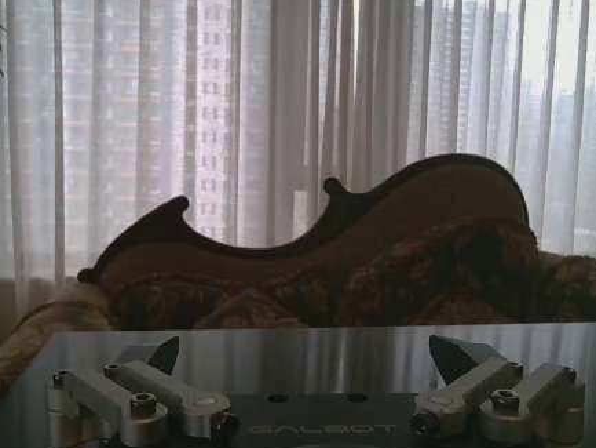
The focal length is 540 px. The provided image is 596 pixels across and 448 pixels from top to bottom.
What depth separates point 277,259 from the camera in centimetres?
193.7

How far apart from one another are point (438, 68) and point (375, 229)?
1120mm

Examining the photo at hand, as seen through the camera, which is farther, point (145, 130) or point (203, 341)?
point (145, 130)

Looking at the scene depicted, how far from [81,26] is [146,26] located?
27.2cm

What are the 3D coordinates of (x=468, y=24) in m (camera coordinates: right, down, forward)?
(0.836, -0.982, 2.688)

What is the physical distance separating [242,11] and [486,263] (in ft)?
4.978

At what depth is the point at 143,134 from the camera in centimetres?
238.5

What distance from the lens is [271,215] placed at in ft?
8.371

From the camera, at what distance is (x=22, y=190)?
7.561 feet

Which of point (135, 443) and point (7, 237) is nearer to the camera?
point (135, 443)

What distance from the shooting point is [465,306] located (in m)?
1.704

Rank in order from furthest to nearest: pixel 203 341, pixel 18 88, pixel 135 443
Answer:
pixel 18 88 > pixel 203 341 > pixel 135 443

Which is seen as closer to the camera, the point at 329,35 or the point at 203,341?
the point at 203,341

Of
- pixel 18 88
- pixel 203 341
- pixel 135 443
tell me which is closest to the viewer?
pixel 135 443

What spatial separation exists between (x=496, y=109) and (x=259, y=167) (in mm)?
1240

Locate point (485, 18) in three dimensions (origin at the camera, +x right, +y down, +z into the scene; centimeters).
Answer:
(92.1, -101.4, 270.0)

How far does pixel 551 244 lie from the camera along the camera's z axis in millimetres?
2854

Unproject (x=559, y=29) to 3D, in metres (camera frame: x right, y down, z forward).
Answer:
(1.322, -0.984, 2.780)

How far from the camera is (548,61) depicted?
9.137 ft

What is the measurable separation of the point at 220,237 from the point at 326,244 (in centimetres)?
68.6

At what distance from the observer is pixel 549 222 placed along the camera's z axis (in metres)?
2.861

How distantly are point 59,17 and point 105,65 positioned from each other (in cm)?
26.7

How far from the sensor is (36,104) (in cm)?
228.0
